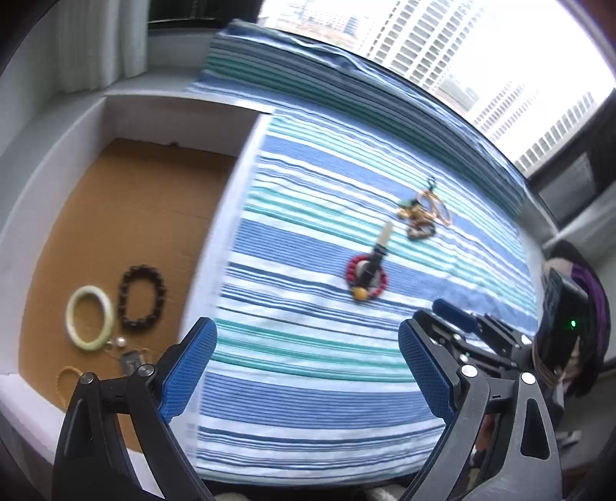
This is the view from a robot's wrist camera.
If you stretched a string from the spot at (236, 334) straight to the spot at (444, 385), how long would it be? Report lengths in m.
0.234 metres
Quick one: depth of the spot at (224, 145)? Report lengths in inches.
13.2 inches
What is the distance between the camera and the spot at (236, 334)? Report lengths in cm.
25.3 centimetres
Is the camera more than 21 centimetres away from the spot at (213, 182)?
Yes
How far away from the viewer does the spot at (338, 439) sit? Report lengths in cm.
23.0 centimetres
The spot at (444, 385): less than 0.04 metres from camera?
No
